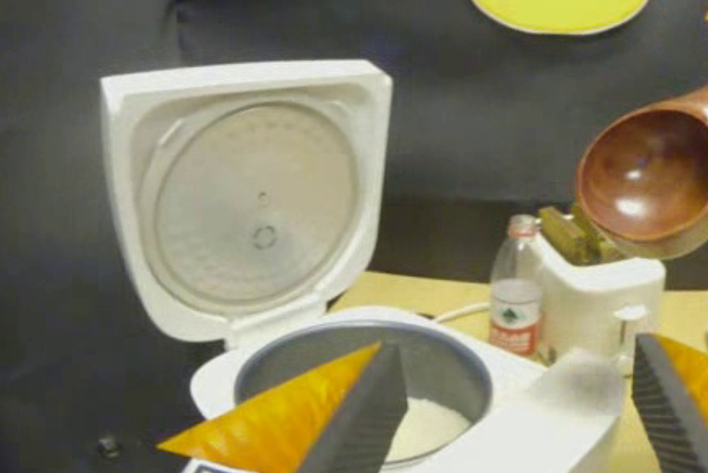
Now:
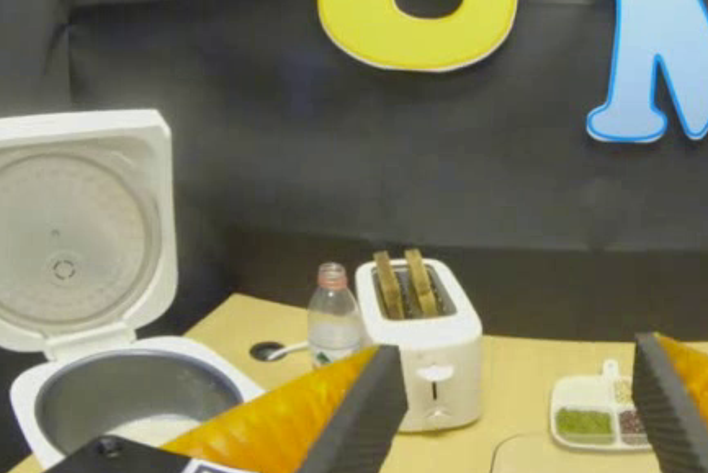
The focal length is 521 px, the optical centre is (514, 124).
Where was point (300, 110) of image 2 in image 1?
[448, 76]
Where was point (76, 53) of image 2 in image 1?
[185, 31]
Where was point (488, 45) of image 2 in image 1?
[630, 9]
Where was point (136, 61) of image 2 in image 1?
[260, 35]
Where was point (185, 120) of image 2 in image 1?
hidden
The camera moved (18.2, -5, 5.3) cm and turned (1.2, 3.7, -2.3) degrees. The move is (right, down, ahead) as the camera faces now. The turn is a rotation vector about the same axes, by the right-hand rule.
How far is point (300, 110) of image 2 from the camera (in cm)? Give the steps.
In image 1: (448, 76)
Lens distortion: too large to triangulate
Depth ≈ 77.5 cm
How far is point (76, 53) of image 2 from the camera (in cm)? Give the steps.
In image 1: (185, 31)
Lens distortion: too large to triangulate
Depth ≈ 73.6 cm
